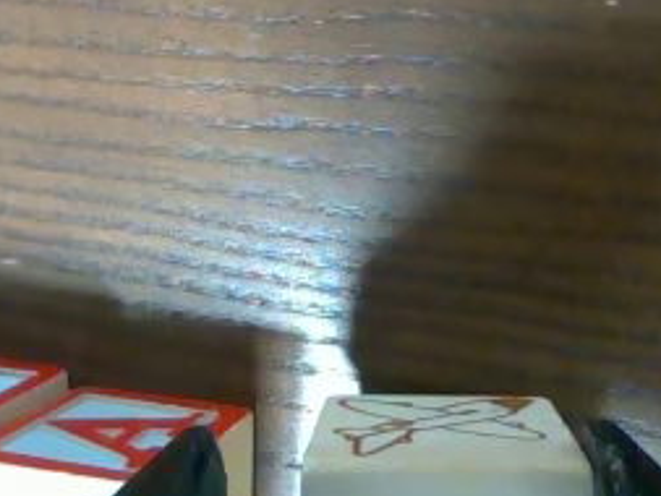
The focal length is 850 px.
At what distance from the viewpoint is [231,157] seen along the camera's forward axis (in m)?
0.126

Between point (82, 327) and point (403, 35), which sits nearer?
point (403, 35)

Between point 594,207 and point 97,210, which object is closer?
point 594,207

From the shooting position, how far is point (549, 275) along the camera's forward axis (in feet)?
0.374

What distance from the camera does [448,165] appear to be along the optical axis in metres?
0.116

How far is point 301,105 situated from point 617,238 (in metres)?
0.047

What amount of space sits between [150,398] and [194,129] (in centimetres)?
4.2

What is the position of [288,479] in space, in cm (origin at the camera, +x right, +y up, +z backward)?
(-0.6, -3.4, -13.0)

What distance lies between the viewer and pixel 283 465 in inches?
5.10

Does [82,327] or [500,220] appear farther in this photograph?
[82,327]

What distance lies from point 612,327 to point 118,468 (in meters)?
0.066

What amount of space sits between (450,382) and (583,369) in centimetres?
1.9

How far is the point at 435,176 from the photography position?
11.7 centimetres

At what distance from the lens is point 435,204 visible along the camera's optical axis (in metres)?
0.117

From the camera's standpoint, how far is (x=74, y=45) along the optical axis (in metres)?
0.130

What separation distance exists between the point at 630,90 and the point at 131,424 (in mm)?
82

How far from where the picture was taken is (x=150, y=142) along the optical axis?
0.128m

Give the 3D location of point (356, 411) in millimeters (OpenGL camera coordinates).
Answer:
(3, -20, -106)

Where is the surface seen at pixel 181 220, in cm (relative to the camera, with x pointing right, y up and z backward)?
(-2.2, 0.4, -12.9)

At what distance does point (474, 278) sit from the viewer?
117 mm
